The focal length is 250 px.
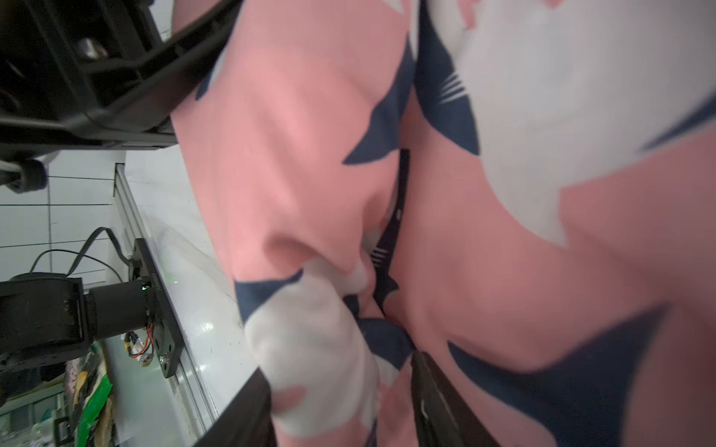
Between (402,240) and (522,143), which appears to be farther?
(402,240)

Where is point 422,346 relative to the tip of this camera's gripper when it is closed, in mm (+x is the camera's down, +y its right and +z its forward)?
(1, 32, 18)

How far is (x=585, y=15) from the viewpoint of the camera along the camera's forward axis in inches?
2.70

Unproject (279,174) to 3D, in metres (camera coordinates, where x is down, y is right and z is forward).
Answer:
(-0.011, -0.018, 0.062)

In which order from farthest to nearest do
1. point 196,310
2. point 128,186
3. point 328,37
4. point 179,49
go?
point 128,186
point 196,310
point 179,49
point 328,37

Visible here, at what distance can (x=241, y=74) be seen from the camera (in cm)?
6.4

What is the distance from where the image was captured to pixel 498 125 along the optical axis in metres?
0.08

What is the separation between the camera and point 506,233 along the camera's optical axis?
0.08 metres

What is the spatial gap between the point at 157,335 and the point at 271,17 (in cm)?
40.1

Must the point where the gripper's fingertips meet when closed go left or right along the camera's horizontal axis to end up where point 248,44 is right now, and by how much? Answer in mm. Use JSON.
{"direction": "left", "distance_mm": 26}

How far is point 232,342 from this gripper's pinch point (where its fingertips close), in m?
0.18

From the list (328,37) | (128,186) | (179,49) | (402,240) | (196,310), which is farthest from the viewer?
(128,186)

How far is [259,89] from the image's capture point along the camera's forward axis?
0.06 m

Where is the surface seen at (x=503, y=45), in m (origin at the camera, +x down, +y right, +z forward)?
(-0.051, 0.047, 0.077)

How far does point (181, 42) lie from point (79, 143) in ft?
0.20

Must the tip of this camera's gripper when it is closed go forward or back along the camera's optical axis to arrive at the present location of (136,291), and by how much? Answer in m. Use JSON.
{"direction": "forward", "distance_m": 0.229}

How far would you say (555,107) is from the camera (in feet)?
0.24

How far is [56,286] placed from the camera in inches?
10.74

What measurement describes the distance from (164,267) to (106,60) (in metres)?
0.33

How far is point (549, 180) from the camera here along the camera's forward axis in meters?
0.08

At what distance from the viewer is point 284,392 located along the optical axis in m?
0.07

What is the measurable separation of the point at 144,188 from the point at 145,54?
39.0 cm

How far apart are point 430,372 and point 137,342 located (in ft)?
1.50

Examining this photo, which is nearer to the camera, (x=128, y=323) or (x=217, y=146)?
(x=217, y=146)

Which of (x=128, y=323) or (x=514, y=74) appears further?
(x=128, y=323)

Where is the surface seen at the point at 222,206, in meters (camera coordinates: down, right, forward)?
(-0.005, -0.037, 0.071)

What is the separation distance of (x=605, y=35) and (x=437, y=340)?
0.11m
